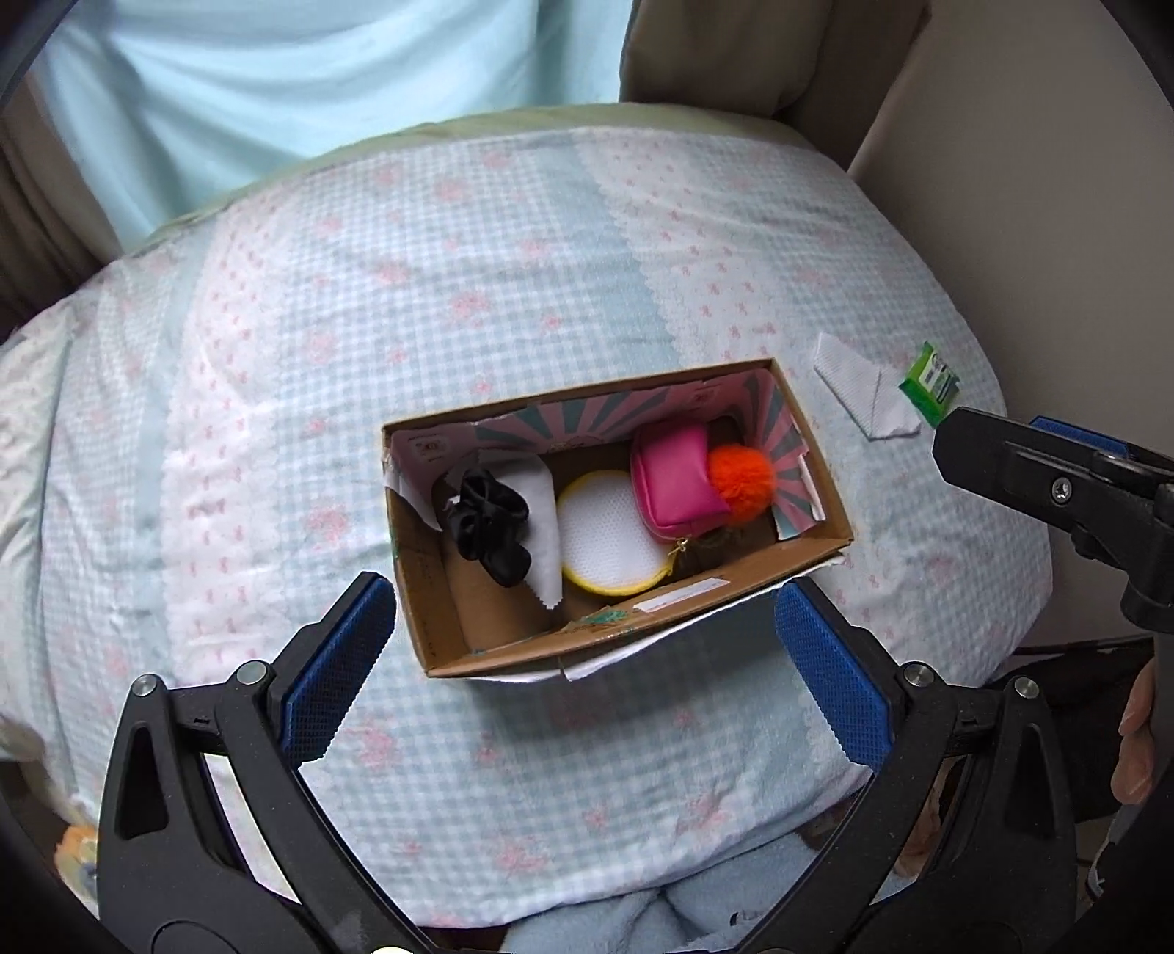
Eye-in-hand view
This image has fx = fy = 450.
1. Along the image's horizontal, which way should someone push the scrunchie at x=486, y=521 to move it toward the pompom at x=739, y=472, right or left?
right
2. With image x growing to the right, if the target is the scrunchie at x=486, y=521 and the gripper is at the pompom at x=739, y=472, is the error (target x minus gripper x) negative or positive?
negative
